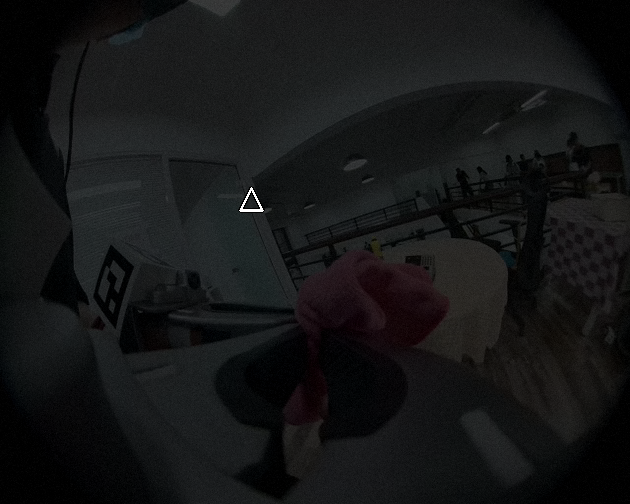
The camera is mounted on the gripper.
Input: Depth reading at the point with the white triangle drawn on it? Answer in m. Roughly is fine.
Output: 1.7 metres.
